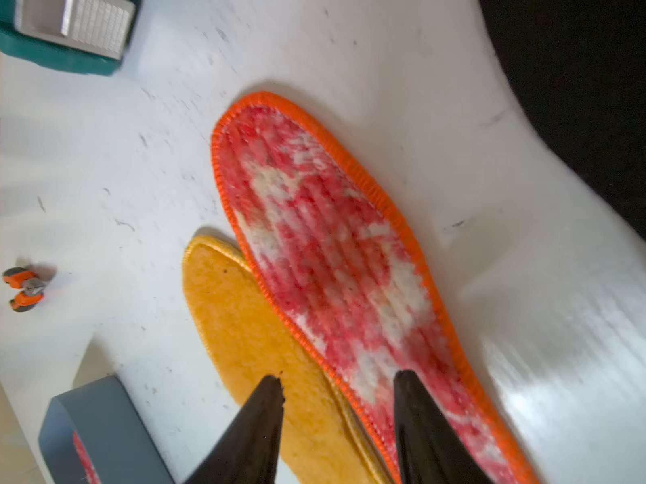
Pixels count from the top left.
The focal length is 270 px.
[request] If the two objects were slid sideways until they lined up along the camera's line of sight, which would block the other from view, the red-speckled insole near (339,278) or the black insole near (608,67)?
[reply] the black insole
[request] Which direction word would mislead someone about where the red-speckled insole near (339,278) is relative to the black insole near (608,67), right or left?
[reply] right
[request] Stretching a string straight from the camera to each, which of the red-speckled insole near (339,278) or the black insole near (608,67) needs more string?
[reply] the red-speckled insole
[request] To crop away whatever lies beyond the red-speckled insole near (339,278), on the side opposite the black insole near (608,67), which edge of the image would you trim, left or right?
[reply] left
